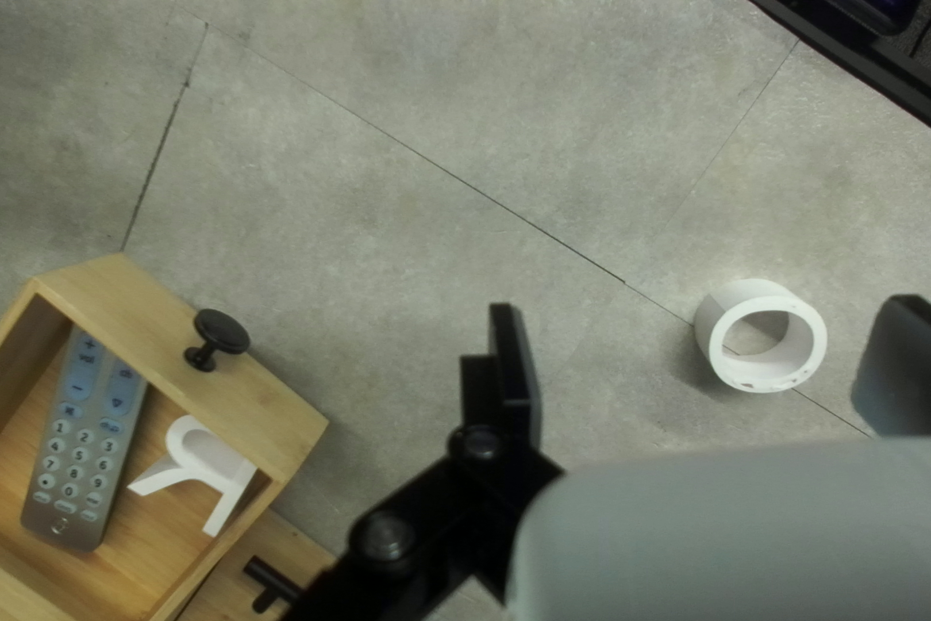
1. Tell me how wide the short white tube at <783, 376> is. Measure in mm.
About 65 millimeters.
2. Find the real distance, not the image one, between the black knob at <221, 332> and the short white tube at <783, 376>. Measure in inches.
About 13.4 inches.
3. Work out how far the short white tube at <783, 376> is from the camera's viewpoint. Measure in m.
About 0.396 meters.
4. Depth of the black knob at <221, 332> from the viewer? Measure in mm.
About 326 millimeters.
